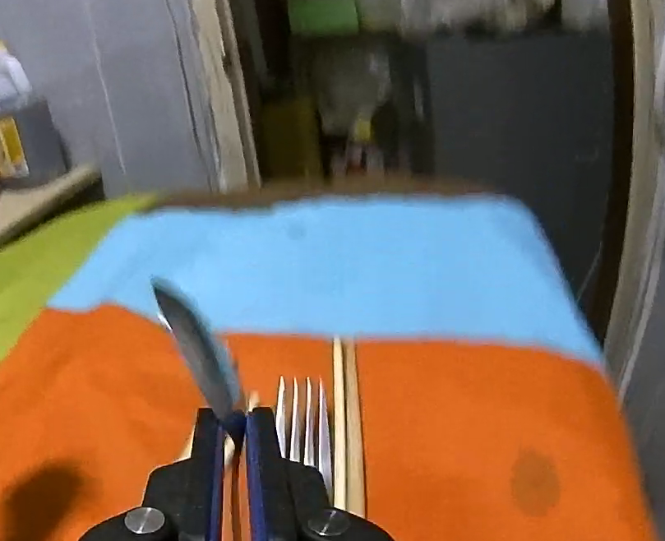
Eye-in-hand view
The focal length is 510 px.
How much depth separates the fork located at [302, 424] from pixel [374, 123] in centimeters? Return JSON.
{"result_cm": 149.4}

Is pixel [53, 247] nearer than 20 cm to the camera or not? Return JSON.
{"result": false}

